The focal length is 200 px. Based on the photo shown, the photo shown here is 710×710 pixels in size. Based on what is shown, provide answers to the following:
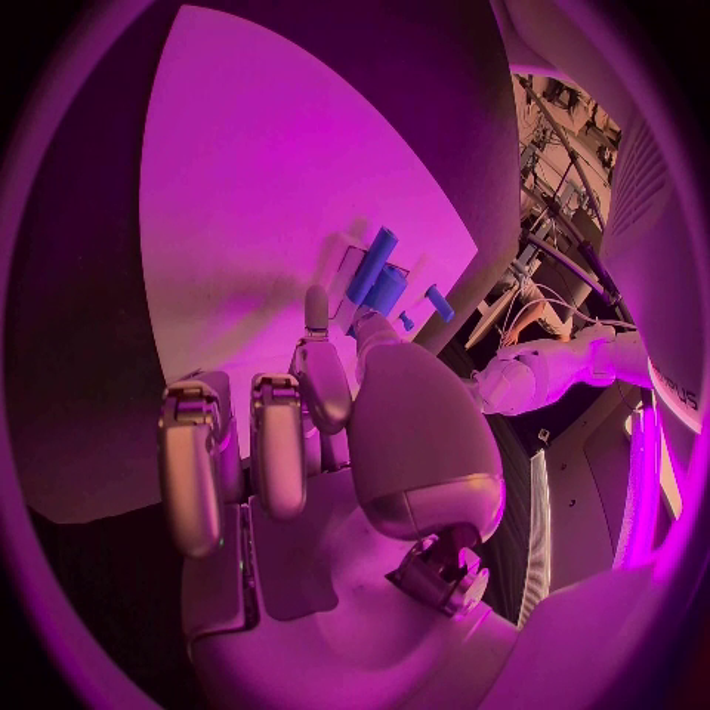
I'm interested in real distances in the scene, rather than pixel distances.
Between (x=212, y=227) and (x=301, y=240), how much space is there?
0.176ft

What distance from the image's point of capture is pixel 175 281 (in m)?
0.079

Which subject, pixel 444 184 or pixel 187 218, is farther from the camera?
pixel 444 184

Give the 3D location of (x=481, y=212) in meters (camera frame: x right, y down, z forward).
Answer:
(0.183, -0.157, 0.213)

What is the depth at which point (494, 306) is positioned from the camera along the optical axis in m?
1.254

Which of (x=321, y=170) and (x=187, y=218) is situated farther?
(x=321, y=170)

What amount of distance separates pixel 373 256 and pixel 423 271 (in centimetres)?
12.5

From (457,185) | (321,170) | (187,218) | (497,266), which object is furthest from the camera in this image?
(497,266)

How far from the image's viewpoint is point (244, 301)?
11.8 cm

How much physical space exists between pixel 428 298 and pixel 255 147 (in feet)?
0.896

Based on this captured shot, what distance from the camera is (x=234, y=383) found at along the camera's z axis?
165mm

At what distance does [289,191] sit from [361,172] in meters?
0.047

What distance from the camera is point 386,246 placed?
4.88 inches

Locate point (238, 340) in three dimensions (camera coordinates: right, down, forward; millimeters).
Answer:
(-84, -7, 137)

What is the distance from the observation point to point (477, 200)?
188 mm

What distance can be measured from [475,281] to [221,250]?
486 mm

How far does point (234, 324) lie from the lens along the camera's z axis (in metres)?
0.124

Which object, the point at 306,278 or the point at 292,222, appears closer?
the point at 292,222

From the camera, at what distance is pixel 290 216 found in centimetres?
10.0

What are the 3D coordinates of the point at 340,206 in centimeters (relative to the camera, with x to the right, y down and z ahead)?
(-0.5, -7.5, 11.3)

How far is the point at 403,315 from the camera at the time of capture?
0.257 meters

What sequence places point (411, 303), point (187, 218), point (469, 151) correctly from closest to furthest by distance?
point (187, 218)
point (469, 151)
point (411, 303)

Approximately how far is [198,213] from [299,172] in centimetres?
5.3
